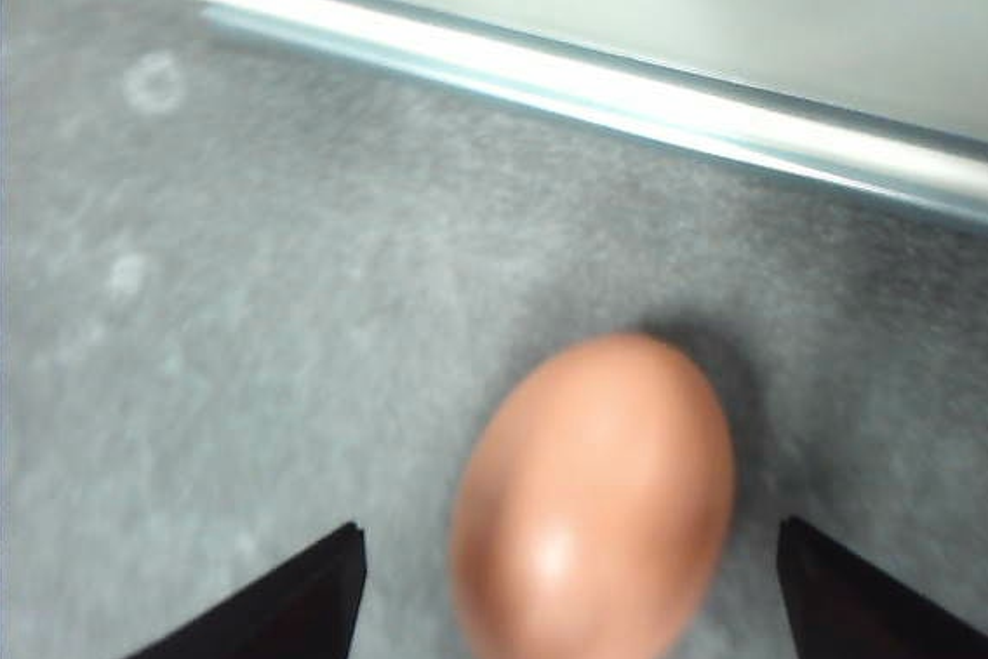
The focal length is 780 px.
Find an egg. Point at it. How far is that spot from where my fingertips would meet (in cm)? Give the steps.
Where the fingertips would meet: pixel (574, 545), depth ~ 12.3 cm
Egg: pixel (595, 517), depth ~ 11.8 cm
Ahead = object depth - fingertip depth = 11.8 - 12.3 = -0.5 cm
Right of the fingertips ~ 0.3 cm
Down from the fingertips ~ -0.5 cm
Total distance = sqrt(ahead**2 + right**2 + down**2) = sqrt((-0.5)**2 + 0.3**2 + (-0.5)**2) = 0.8 cm
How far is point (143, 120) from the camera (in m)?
0.186
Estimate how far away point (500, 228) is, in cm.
16.5
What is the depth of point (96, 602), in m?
0.163
